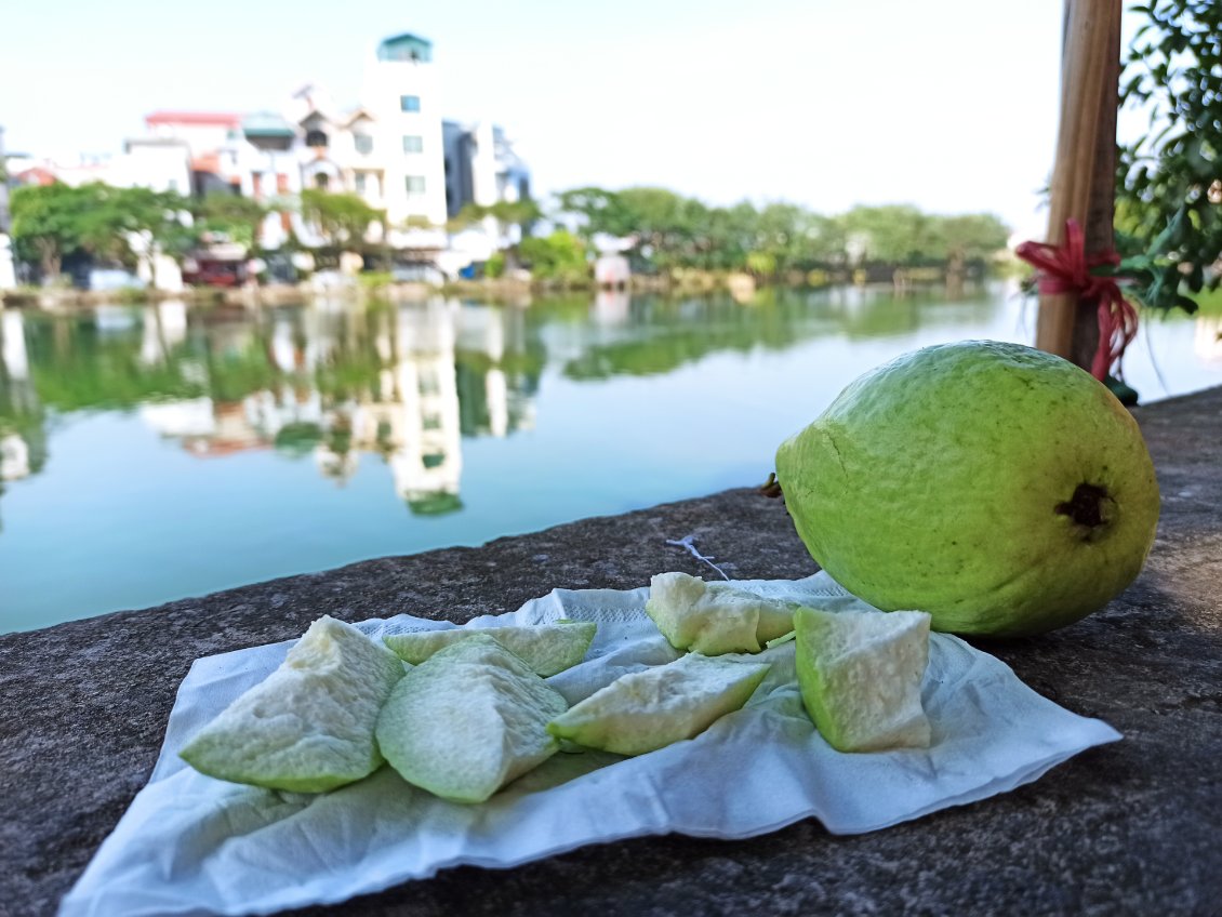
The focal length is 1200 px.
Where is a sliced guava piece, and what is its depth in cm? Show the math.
Position in the image: (304, 716)
Edges: (216, 776), (393, 654)
Span in pixels = sqrt((393 - 216)^2 + (776 - 654)^2) = 215 px
Real span ≈ 5.0 cm
Distance from the camera = focal length * real span / span in pixels = 1200 * 5.0 / 215 = 27.9 cm
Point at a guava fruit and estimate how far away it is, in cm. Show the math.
Position in the image: (974, 488)
Edges: (776, 466), (1157, 506)
Span in pixels = sqrt((1157 - 776)^2 + (506 - 466)^2) = 383 px
Real span ≈ 9.3 cm
Distance from the camera = focal length * real span / span in pixels = 1200 * 9.3 / 383 = 29.1 cm
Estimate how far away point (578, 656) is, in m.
0.290
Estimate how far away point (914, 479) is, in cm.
29.0
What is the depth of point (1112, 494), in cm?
28.9
